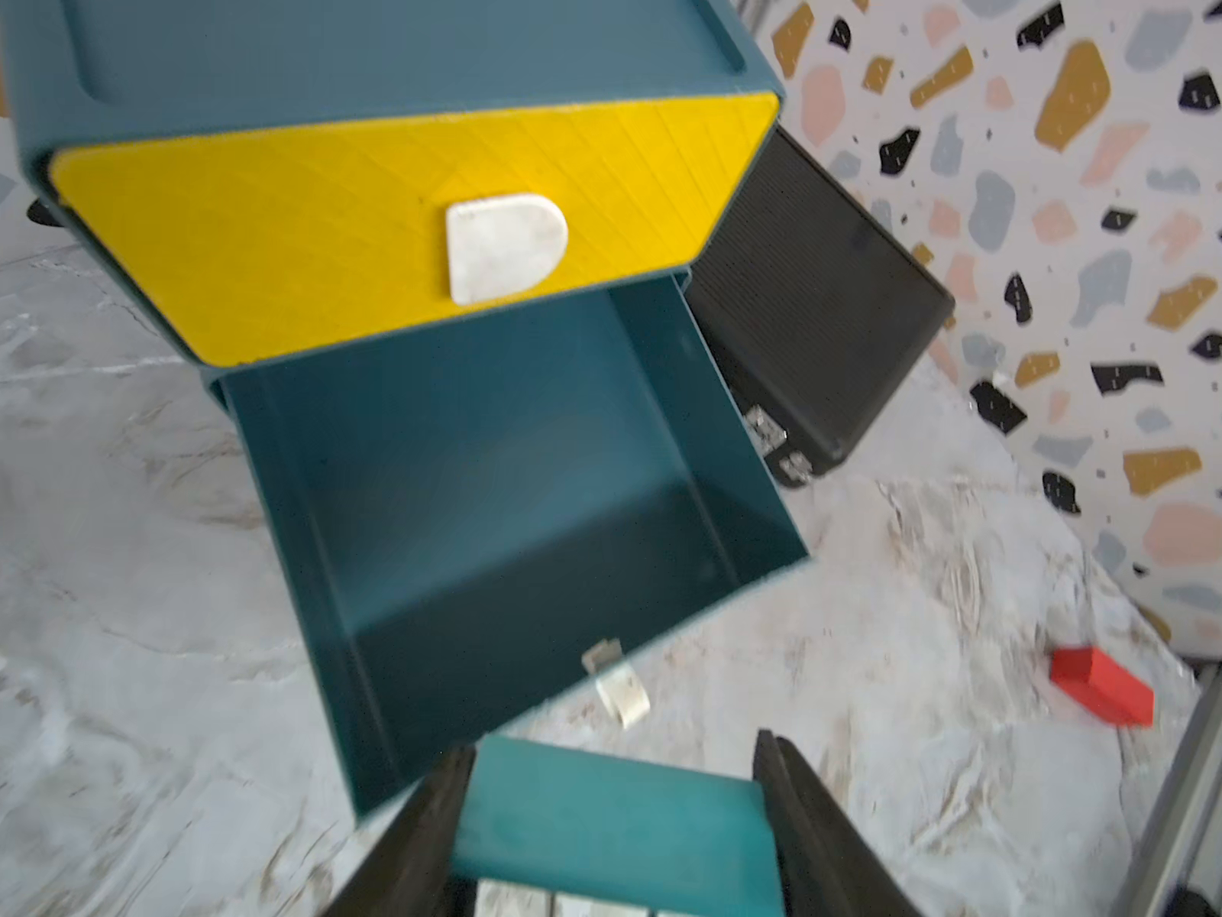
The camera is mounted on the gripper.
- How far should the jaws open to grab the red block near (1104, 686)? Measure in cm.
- Maybe 3.9 cm.
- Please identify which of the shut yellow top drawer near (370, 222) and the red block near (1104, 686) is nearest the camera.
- The shut yellow top drawer is nearer.
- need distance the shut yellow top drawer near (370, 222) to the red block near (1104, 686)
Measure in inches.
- ~20.3 in
